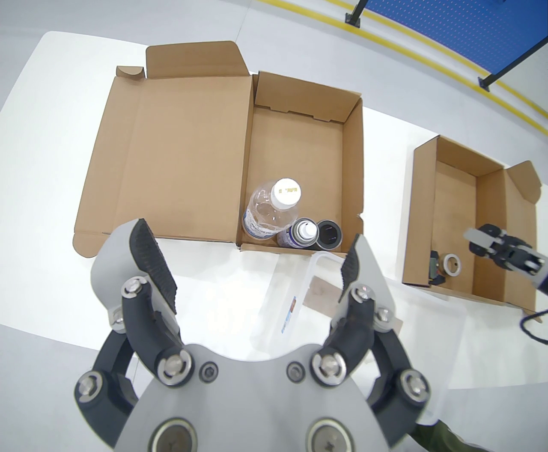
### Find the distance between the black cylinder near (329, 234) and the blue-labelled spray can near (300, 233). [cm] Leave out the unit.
7.4

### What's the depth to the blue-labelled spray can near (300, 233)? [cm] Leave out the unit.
29.5

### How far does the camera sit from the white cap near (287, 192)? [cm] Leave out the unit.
21.3

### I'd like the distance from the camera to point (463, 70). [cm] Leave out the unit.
173.3

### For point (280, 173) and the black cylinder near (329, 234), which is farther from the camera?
point (280, 173)

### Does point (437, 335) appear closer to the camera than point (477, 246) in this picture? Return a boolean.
False

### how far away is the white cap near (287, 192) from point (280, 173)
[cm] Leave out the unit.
21.3

